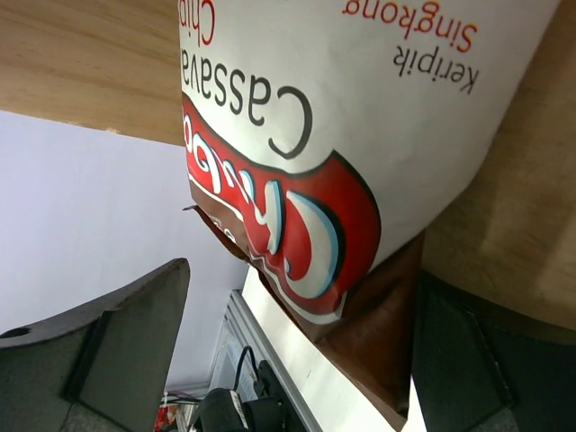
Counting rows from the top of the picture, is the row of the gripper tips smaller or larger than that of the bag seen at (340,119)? The row number is larger for the gripper tips.
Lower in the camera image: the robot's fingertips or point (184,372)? In the camera image, point (184,372) appears lower than the robot's fingertips.
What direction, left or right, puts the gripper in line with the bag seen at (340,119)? Right, as far as I can tell.
